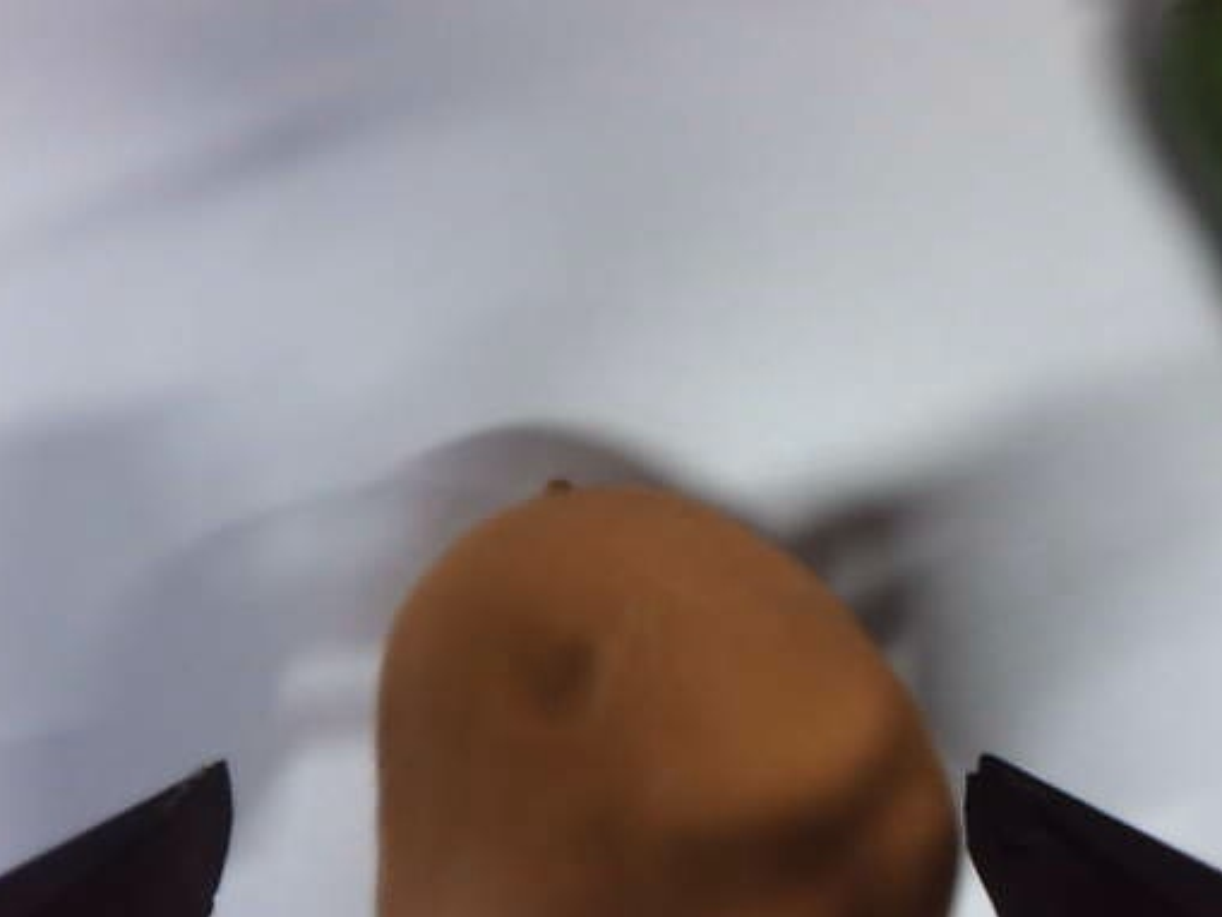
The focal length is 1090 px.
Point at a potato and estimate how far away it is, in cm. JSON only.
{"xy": [659, 841], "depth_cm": 10.4}
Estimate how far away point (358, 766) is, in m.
0.167
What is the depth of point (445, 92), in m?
0.158
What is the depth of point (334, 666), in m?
0.166
